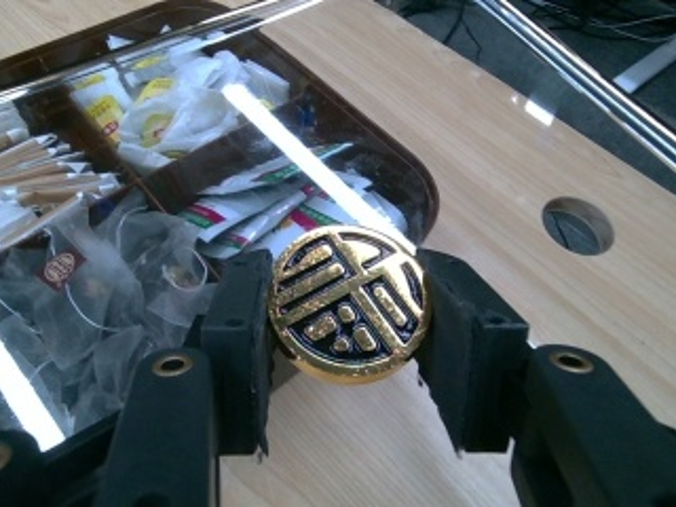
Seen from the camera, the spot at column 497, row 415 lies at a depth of 78 mm.
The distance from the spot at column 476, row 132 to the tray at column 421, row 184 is 140 mm.
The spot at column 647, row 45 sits 1633 mm from the camera.
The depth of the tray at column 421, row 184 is 260 mm.
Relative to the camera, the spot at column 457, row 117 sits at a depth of 378 mm.
